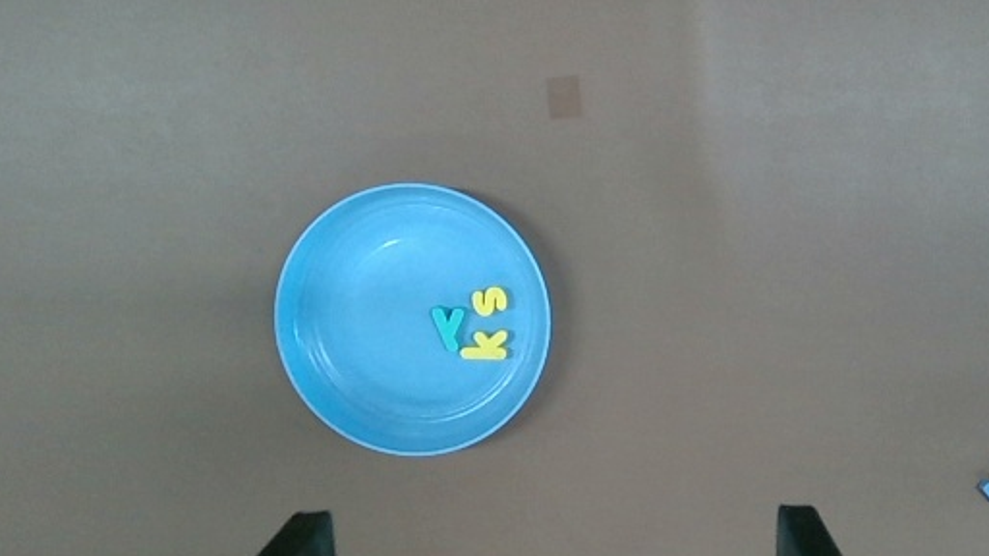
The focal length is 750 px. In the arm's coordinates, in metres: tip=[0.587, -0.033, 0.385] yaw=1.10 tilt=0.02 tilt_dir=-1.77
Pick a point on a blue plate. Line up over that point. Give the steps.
Blue plate: at (404, 280)
Going straight down, the gripper lands at: (602, 274)
Error right in the picture ≈ -0.146 m
Error up in the picture ≈ -0.001 m
Picture right, in the arm's axes = (cos(yaw), sin(yaw)) = (cos(1.10), sin(1.10)) = (0.454, 0.891)
Picture up, in the arm's axes = (-sin(yaw), cos(yaw)) = (-0.891, 0.454)
Move = error right × picture right + error up × picture up = -0.146 × (0.454, 0.891) + (-0.001) × (-0.891, 0.454) = (-0.065, -0.131) m
Target = tip + move = (0.587, -0.033) + (-0.065, -0.131) = (0.522, -0.164) m
Length of the move = √((-0.065)² + (-0.131)²) = 0.146 m
Lined up before the move (within 0.02 m)? 0.146 ≥ 0.02, so no
